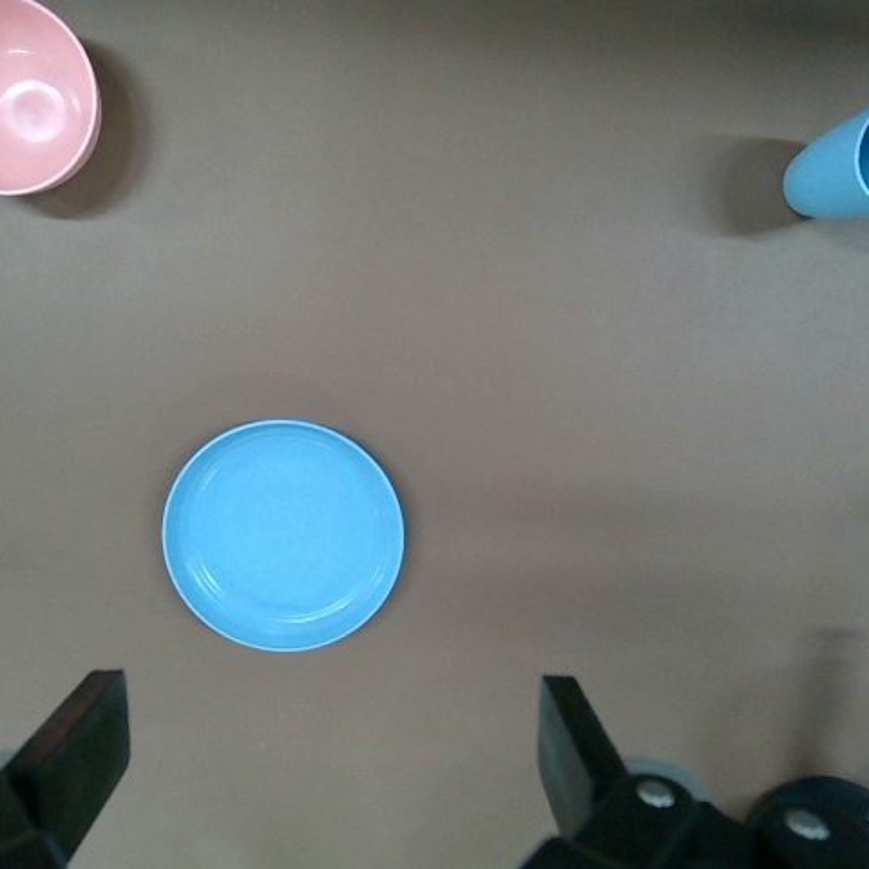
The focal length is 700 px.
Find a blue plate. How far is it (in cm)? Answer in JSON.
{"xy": [283, 534], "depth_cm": 59.9}
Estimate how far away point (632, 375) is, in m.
0.59
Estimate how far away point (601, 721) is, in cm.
64.0
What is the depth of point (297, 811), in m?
0.65
